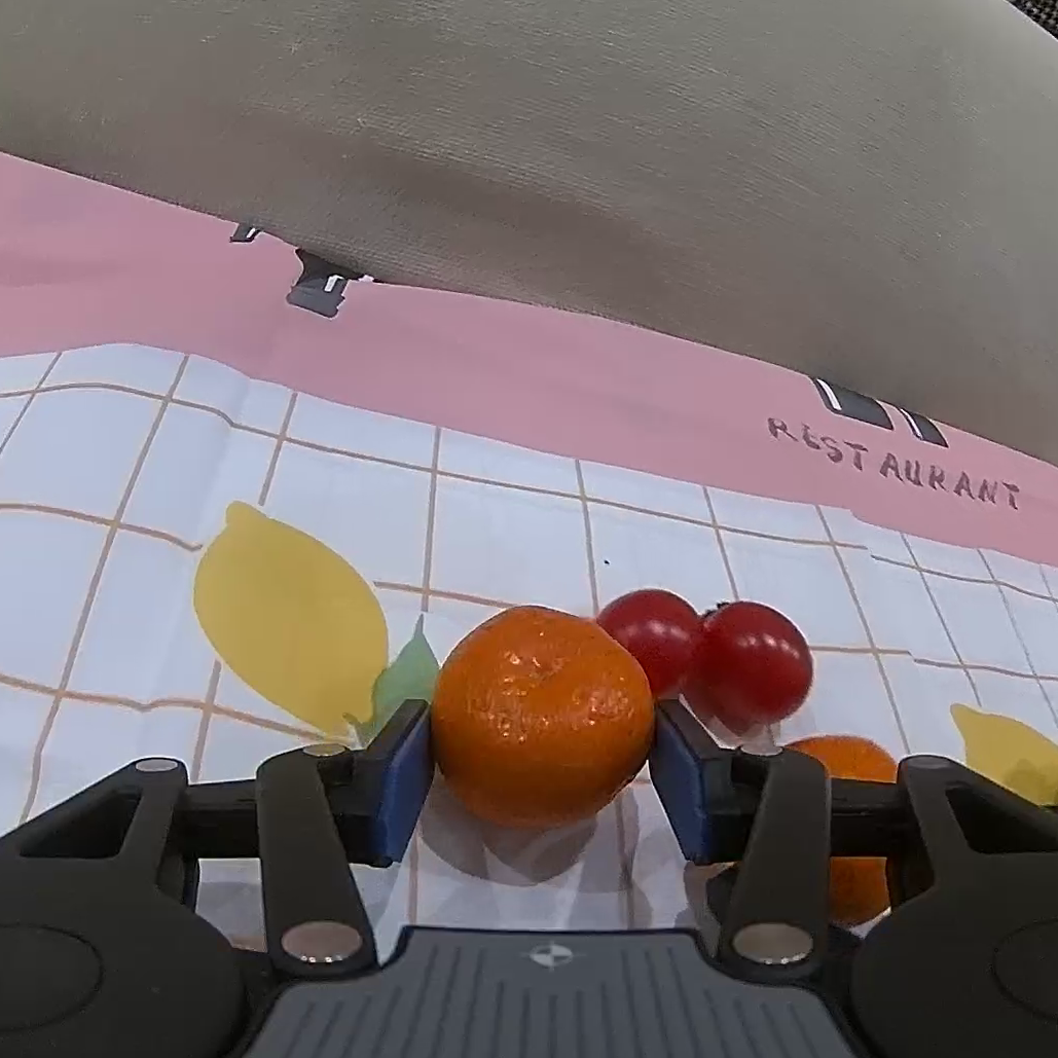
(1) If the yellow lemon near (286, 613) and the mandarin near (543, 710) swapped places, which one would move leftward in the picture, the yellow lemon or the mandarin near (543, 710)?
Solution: The mandarin
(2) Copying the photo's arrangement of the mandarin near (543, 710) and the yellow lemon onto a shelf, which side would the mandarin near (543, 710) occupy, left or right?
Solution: Right
